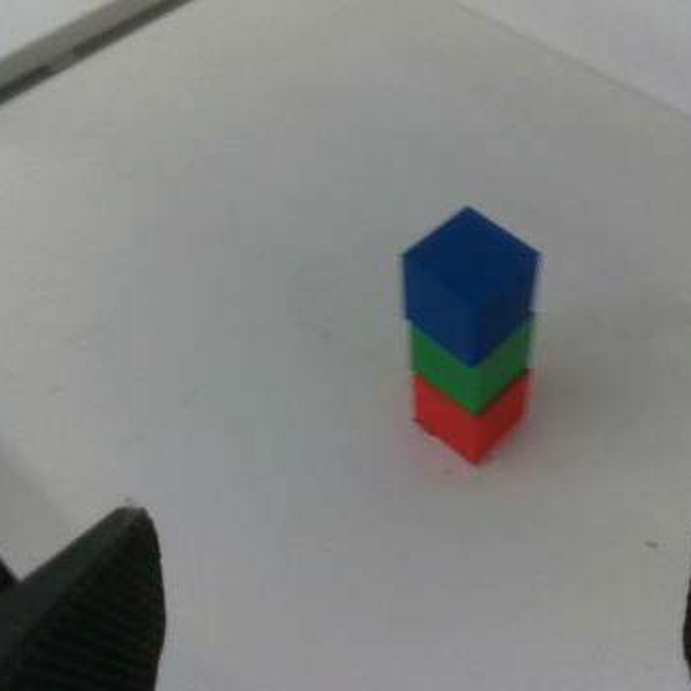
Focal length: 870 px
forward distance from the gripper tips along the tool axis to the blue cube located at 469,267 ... 12.0 inches
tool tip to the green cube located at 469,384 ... 13.6 inches
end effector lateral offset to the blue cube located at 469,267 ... right by 1.4 inches
